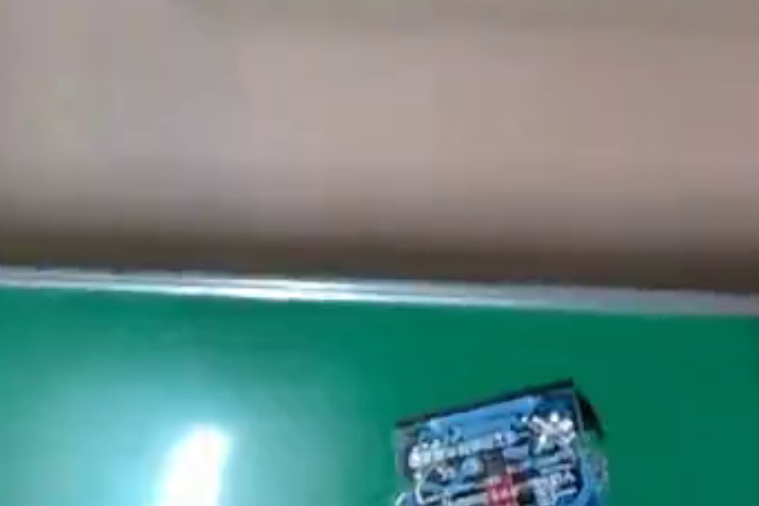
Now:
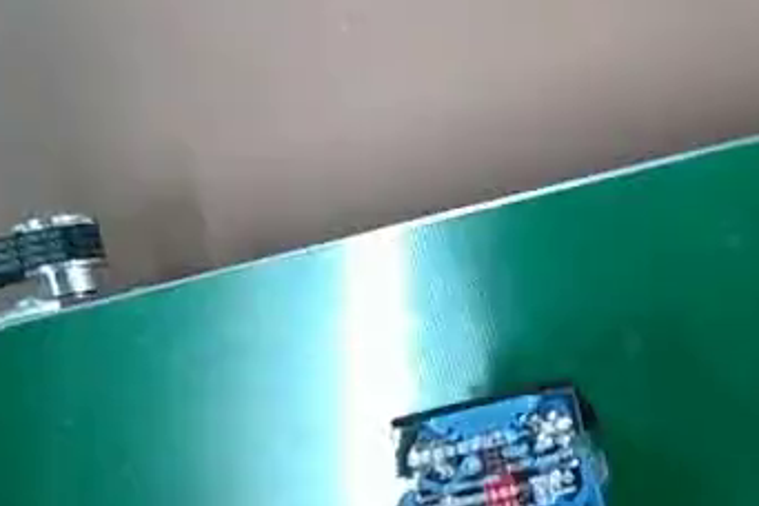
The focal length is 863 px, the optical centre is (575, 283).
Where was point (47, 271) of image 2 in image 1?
out of view
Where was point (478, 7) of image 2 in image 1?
[118, 98]
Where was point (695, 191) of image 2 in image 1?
[154, 309]
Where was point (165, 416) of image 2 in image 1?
out of view
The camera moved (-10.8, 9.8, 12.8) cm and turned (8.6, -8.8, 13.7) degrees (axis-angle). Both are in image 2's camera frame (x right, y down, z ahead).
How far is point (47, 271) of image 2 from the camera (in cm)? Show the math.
Same point in image 1: out of view, so can't triangulate
Depth by eye ≈ 23.0 cm
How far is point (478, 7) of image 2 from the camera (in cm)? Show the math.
Same point in image 1: (118, 98)
Lens distortion: small
With the camera's turn undone = (118, 98) rotated by (-8.6, 8.8, -13.7) degrees = (266, 326)
Parallax in y = 326 − 7 = 319 px
Pixels from centre = 326 − 283 = 43 px
Depth = (focal length × move down − pixels from centre × move ahead) ÷ parallax = (863 × 9.8 − 43 × 12.8) ÷ 319 = (8457.4 − 550.4) ÷ 319 = 7907 ÷ 319 = 24.8 cm
